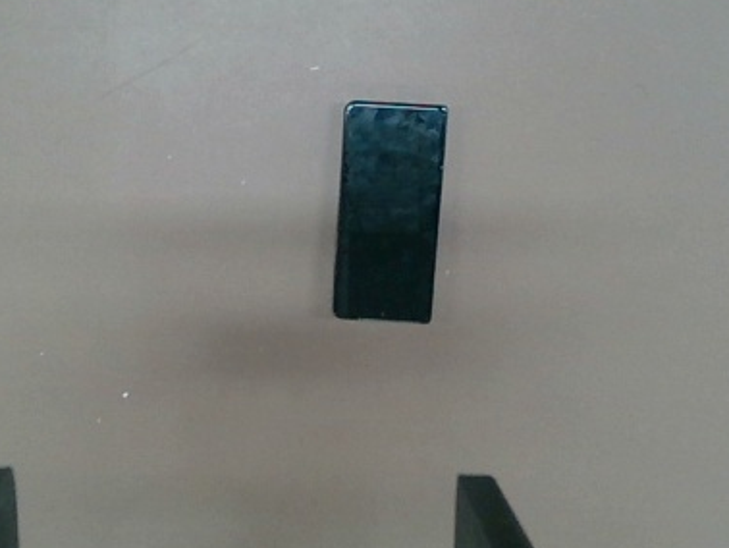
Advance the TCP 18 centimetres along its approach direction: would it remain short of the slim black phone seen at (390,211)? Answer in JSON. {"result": true}
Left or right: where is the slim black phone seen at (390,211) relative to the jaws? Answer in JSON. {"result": "right"}
